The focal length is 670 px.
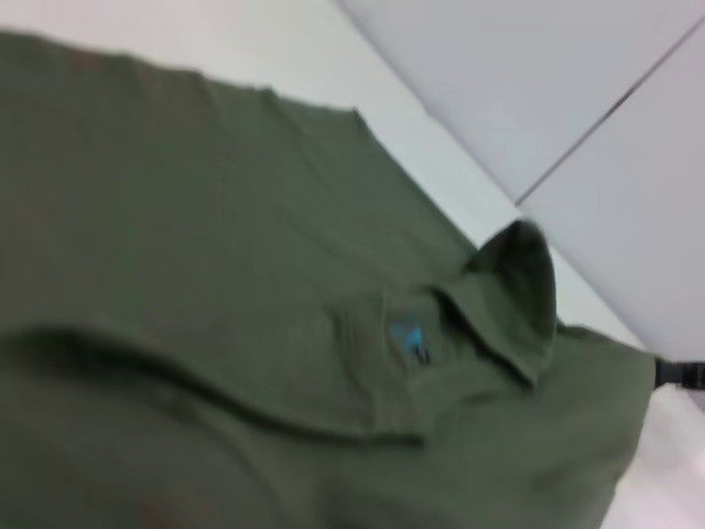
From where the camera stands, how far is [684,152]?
2.735 feet

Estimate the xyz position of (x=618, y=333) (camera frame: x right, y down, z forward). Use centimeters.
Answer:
(32.9, 7.8, 81.5)

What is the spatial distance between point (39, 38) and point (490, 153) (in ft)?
2.24

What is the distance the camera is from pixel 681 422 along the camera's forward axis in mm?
715

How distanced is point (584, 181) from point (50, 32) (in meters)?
0.69

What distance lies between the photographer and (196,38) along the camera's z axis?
575 mm

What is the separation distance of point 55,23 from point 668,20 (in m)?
0.73

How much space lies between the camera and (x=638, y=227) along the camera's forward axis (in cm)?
86.5

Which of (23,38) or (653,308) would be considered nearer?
(23,38)

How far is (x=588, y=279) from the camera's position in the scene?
89.5 centimetres

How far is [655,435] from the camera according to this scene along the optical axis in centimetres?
62.9

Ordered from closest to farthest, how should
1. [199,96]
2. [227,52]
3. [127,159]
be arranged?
[127,159]
[199,96]
[227,52]

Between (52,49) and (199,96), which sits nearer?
(52,49)

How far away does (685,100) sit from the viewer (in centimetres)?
83.0

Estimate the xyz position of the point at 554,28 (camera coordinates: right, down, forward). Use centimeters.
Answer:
(28.1, -32.4, 91.0)

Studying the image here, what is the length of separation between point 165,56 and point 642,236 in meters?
0.64

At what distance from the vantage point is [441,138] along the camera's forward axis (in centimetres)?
93.3

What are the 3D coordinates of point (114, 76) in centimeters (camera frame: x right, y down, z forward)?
(-14.8, -12.3, 43.4)

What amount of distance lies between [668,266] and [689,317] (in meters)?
0.07

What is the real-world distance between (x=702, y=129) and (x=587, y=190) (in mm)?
149

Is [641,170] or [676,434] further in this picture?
[641,170]

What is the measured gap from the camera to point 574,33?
0.90m

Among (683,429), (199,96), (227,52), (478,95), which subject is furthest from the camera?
(478,95)
